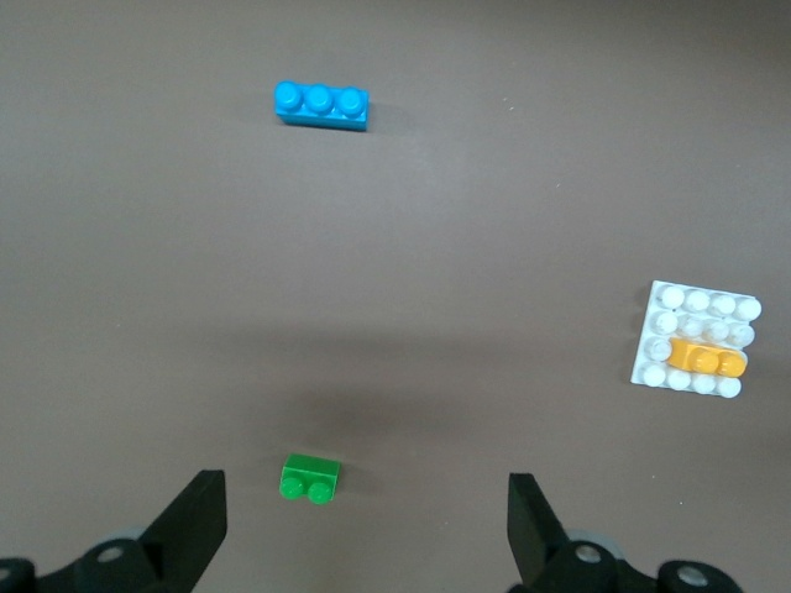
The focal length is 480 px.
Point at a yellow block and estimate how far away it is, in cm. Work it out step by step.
Pixel: (690, 357)
Endpoints: (671, 352), (745, 367)
Apparent span = √((745 − 671)² + (367 − 352)²) = 76 px
Actual span ≈ 8.4 cm
Depth = focal length × actual span ÷ apparent span = 480 × 8.4 ÷ 76 = 53.1 cm
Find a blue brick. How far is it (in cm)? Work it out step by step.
Pixel: (319, 105)
Endpoints: (275, 101), (367, 110)
Apparent span = √((367 − 275)² + (110 − 101)²) = 92 px
Actual span ≈ 9.2 cm
Depth = focal length × actual span ÷ apparent span = 480 × 9.2 ÷ 92 = 48.0 cm
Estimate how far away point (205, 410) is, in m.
0.570
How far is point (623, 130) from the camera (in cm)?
53.8
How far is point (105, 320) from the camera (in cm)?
55.2
